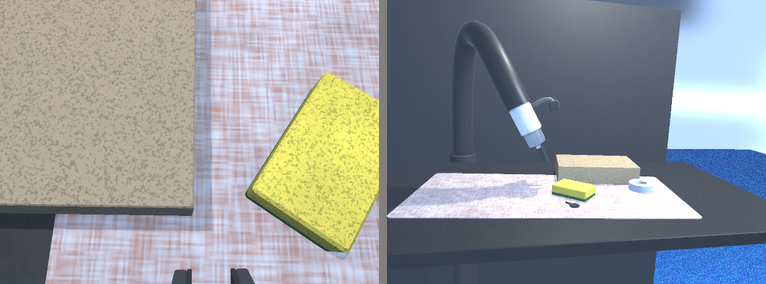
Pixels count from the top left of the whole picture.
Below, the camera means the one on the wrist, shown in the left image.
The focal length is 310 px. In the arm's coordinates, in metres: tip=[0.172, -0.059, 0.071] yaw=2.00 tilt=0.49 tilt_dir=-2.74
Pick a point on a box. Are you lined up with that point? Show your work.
Box: at (97, 107)
Going straight down, the gripper lands at: (203, 266)
Offset right in the picture ≈ -0.057 m
Offset up in the picture ≈ 0.085 m
Picture right, in the arm's axes = (cos(yaw), sin(yaw)) = (cos(2.00), sin(2.00)) = (-0.416, 0.909)
Picture up, in the arm's axes = (-sin(yaw), cos(yaw)) = (-0.909, -0.416)
Move = offset right × picture right + offset up × picture up = -0.057 × (-0.416, 0.909) + 0.085 × (-0.909, -0.416) = (-0.054, -0.087) m
New position = tip + move = (0.172, -0.059) + (-0.054, -0.087) = (0.118, -0.146) m
Distance to move = √((-0.054)² + (-0.087)²) = 0.102 m
Lined up (within 0.02 m)? 0.102 ≥ 0.02, so no
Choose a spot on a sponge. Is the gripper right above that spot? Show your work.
Sponge: at (324, 166)
Going straight down, the gripper lands at: (203, 266)
Offset right in the picture ≈ 0.072 m
Offset up in the picture ≈ 0.056 m
Picture right, in the arm's axes = (cos(yaw), sin(yaw)) = (cos(2.00), sin(2.00)) = (-0.416, 0.909)
Picture up, in the arm's axes = (-sin(yaw), cos(yaw)) = (-0.909, -0.416)
Move = offset right × picture right + offset up × picture up = 0.072 × (-0.416, 0.909) + 0.056 × (-0.909, -0.416) = (-0.081, 0.042) m
New position = tip + move = (0.172, -0.059) + (-0.081, 0.042) = (0.091, -0.017) m
Distance to move = √((-0.081)² + 0.042²) = 0.091 m
Lined up (within 0.02 m)? 0.091 ≥ 0.02, so no
